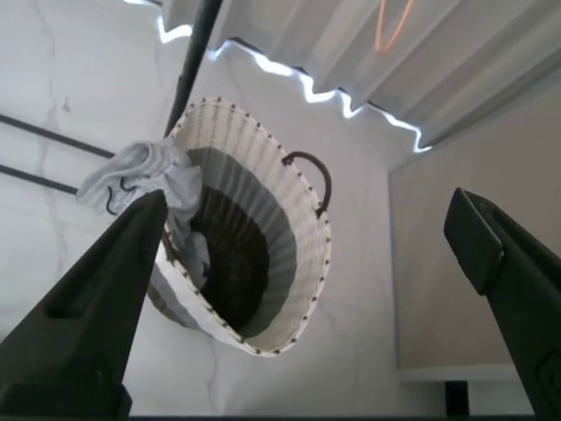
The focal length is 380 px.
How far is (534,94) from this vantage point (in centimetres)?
115.1

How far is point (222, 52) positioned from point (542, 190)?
3.871ft

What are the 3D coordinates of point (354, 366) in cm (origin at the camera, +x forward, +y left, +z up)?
(119.3, -23.5, -49.4)

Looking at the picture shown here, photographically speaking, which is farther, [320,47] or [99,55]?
[320,47]

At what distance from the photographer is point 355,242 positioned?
1382mm

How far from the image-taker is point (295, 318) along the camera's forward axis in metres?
0.731

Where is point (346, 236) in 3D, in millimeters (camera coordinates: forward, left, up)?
(1374, -240, -95)

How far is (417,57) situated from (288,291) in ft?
3.367

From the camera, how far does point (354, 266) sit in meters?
1.341

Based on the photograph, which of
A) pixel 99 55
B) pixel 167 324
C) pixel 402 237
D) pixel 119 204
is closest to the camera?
pixel 119 204

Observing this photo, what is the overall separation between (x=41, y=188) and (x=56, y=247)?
6.73 inches

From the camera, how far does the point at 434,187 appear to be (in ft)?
4.462

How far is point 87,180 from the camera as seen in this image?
2.295 ft

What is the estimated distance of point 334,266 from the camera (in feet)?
4.289

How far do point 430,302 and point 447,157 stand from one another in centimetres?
52.1

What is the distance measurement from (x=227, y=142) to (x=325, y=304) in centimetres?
63.9

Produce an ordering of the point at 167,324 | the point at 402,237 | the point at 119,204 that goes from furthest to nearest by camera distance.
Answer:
1. the point at 402,237
2. the point at 167,324
3. the point at 119,204

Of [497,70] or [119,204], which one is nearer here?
[119,204]

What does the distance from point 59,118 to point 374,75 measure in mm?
1108

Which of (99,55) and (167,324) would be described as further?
(99,55)

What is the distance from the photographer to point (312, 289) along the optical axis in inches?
29.08

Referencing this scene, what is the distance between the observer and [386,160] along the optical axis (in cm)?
161.1

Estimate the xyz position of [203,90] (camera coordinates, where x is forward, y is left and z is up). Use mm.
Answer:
(1358, 275, 432)
